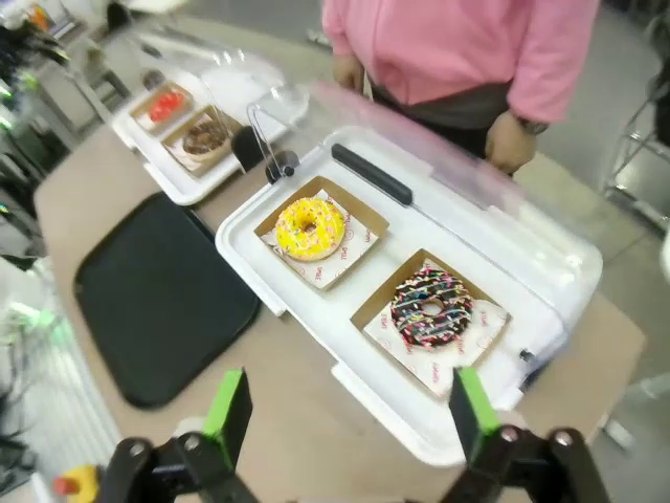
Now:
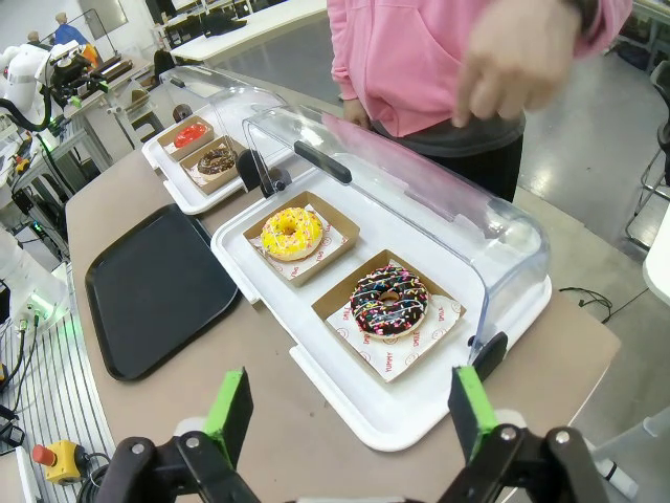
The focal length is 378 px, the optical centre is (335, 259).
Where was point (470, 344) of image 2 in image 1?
[525, 356]
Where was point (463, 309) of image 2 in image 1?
[509, 316]
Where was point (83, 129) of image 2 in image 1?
[39, 98]
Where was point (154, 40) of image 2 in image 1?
out of view
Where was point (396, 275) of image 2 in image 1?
[438, 281]
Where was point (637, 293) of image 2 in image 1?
[626, 245]
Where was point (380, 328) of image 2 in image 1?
[428, 342]
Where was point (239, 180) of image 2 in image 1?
[234, 161]
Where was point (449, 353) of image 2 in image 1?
[498, 362]
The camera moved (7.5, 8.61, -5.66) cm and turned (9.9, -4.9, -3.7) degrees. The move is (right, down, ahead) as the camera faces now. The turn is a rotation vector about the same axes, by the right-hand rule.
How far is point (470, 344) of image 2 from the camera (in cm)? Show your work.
In image 1: (525, 356)
Lens distortion: too large to triangulate
Depth ≈ 36.7 cm
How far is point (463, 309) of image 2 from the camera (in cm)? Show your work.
In image 1: (509, 316)
Lens distortion: too large to triangulate
Depth ≈ 41.6 cm
